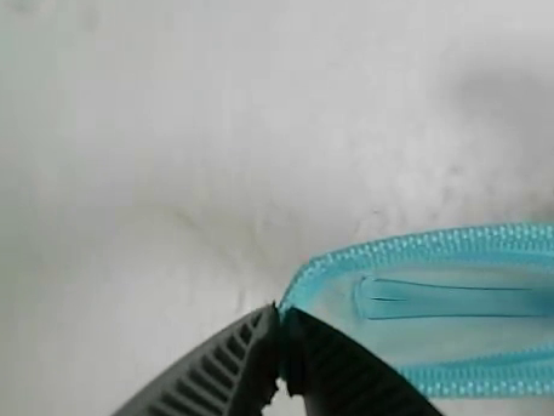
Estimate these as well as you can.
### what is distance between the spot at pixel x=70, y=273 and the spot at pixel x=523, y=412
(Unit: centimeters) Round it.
That's roughly 25 centimeters.

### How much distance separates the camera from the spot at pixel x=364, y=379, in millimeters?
About 102 millimeters from the camera.

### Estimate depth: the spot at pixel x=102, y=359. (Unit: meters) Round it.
Close to 0.30 meters.

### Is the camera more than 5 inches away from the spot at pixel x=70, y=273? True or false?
true

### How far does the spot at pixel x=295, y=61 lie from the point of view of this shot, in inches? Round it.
The camera is 12 inches from the spot at pixel x=295, y=61.

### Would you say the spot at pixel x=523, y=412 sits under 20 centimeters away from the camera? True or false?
false

